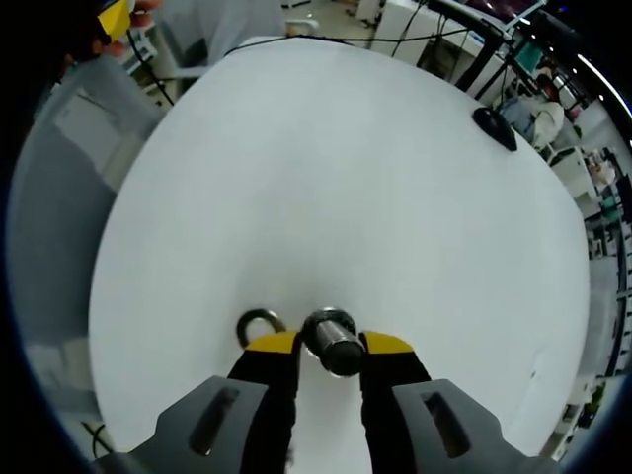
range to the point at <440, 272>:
0.158 meters.
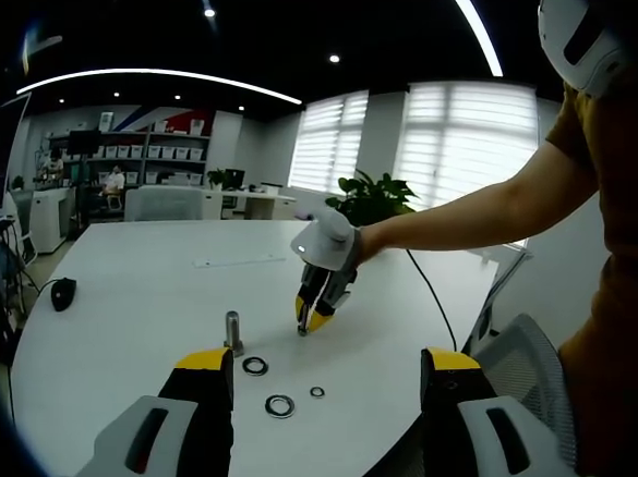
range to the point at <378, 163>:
3.070 meters.
